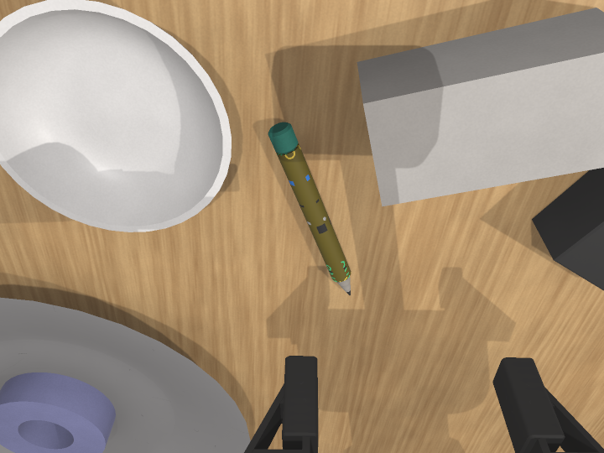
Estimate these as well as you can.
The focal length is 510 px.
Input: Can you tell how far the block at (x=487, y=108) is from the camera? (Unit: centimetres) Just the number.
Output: 15.2
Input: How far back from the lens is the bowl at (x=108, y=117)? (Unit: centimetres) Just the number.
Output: 19.2
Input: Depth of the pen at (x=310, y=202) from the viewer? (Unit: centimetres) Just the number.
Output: 20.7
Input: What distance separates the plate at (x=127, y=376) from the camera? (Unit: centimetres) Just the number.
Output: 29.3
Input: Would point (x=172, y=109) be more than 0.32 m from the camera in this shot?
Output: no
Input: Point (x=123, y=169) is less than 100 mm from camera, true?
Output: no
